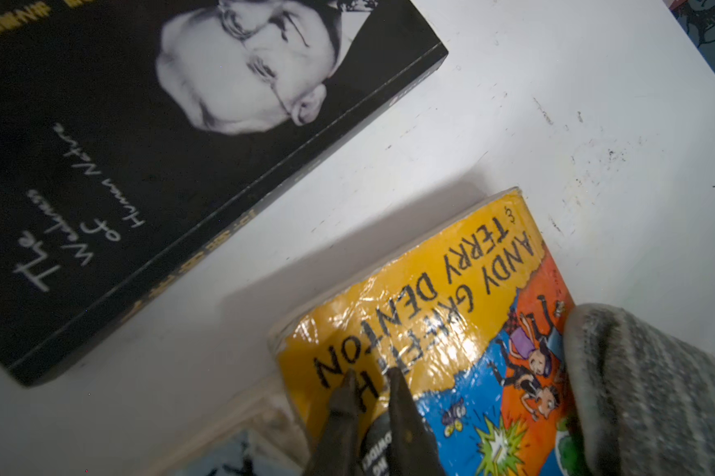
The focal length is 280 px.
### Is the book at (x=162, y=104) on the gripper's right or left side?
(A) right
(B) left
(B)

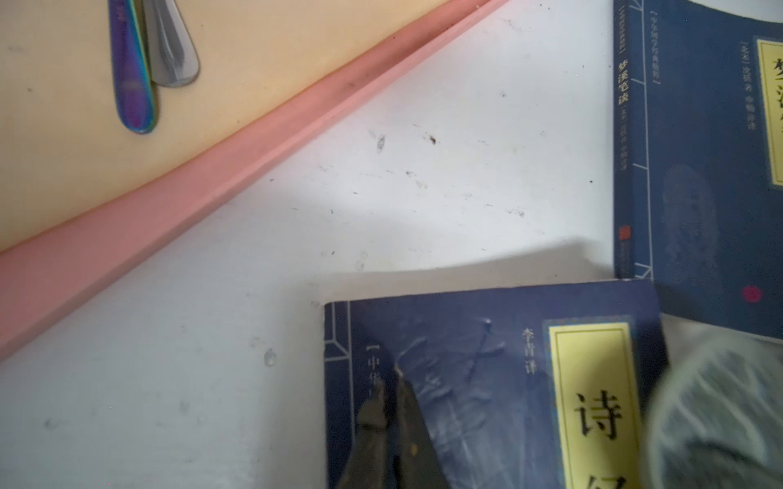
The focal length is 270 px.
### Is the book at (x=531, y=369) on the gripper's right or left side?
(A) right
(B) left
(A)

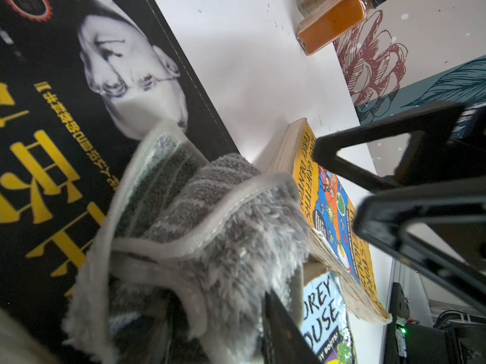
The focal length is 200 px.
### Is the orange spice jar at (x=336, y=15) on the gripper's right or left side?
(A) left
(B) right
(B)

